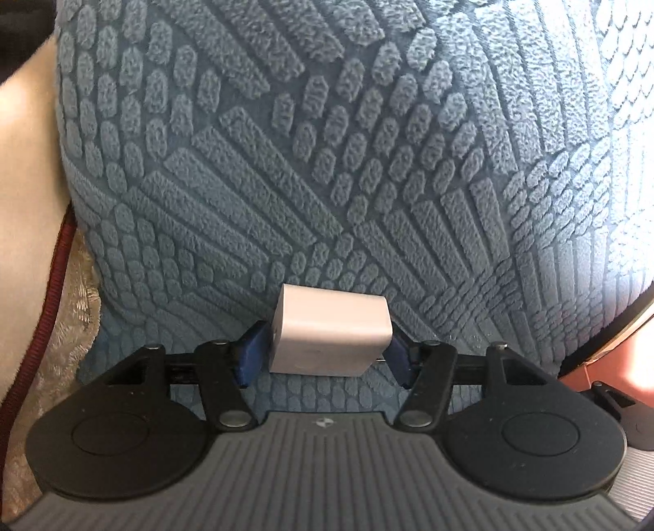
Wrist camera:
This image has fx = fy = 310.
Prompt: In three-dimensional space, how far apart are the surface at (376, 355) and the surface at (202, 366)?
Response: Around 6.8 centimetres, point to point.

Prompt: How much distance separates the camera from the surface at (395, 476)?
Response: It's 4.4 centimetres away.

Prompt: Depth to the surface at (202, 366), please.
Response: About 8.2 centimetres from the camera.

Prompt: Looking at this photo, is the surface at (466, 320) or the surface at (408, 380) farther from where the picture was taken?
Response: The surface at (466, 320) sits farther back.

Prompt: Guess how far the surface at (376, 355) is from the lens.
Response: Roughly 11.9 centimetres from the viewpoint.

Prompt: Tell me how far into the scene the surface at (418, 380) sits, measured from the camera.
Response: Close to 7.6 centimetres.

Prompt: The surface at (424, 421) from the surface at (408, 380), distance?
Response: Just about 4.0 centimetres.

